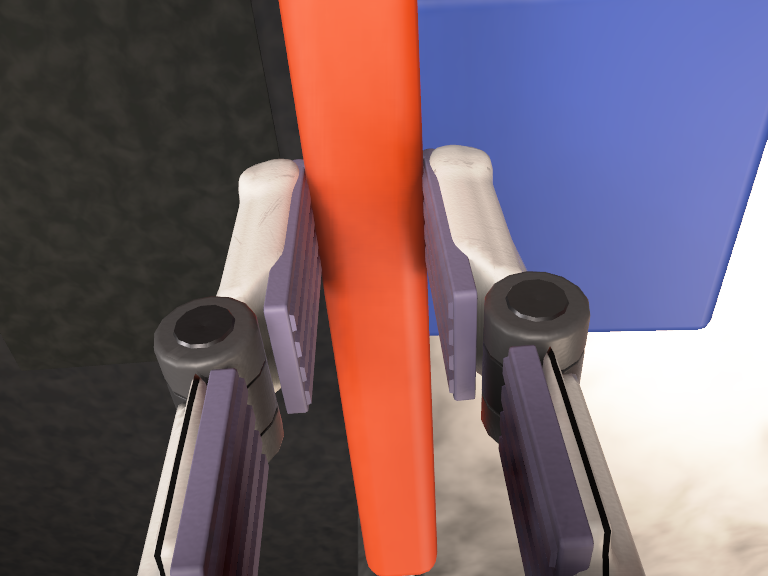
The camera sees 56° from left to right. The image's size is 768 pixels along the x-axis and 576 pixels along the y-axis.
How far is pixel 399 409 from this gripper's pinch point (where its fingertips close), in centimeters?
5.0

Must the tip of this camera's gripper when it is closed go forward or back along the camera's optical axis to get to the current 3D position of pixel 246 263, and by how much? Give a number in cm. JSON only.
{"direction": "back", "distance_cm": 2.1}

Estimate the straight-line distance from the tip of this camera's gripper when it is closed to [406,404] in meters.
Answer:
0.049

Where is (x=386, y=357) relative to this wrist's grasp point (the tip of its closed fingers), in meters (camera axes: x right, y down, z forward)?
(0.003, 0.023, 0.023)

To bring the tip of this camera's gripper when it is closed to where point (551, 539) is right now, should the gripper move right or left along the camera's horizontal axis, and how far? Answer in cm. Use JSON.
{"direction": "right", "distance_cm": 2.0}

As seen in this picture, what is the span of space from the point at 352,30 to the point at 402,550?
152mm

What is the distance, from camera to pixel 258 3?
3.641 ft

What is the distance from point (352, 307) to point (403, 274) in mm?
13

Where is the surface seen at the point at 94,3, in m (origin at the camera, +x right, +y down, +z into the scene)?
(-0.438, -0.431, 1.099)

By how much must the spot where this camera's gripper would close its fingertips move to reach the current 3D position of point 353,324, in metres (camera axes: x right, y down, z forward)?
(-0.004, 0.015, 0.017)

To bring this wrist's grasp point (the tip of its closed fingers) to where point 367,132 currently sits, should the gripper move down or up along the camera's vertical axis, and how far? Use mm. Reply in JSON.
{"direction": "up", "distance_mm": 19}

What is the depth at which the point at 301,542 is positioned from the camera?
6.772ft

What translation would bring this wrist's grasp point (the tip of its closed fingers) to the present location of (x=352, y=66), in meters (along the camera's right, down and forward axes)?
(-0.003, -0.028, -0.020)

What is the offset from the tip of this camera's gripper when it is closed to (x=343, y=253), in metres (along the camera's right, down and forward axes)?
(-0.005, 0.001, 0.005)

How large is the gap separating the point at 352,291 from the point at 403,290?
0.034ft

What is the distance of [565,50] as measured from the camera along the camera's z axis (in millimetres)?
212

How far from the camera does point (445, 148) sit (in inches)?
5.39

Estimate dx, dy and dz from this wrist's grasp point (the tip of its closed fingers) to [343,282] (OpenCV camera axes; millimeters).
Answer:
(-6, 6, 9)

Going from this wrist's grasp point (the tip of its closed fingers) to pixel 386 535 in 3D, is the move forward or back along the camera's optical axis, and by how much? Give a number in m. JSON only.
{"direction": "forward", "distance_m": 0.069}

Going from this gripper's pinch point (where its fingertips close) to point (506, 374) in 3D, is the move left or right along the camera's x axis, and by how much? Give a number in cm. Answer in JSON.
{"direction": "right", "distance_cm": 1.9}
